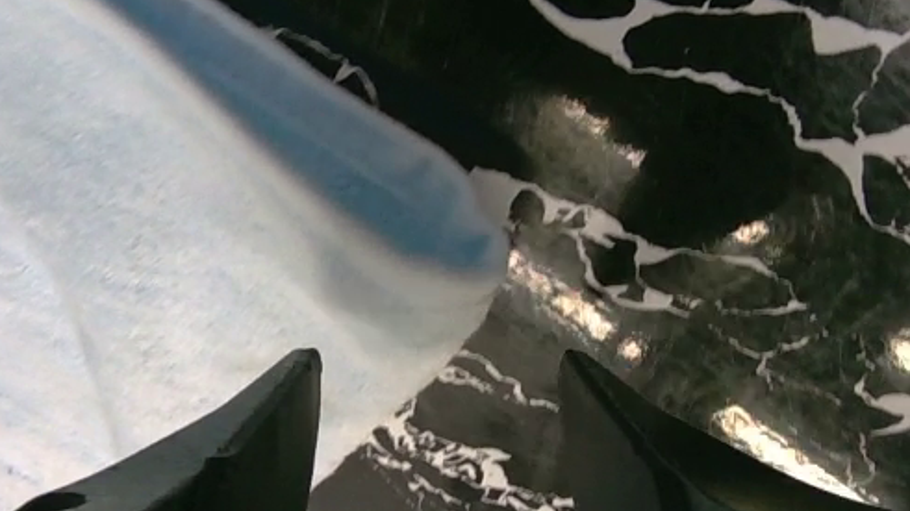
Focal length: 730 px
Input: How far must the end effector move forward until its tips are level with the towel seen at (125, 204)? In mm, please. No need to be exact.
Output: About 44 mm.
Input: In which lateral direction, left or right, does the towel sit relative to the gripper?
Output: Left.
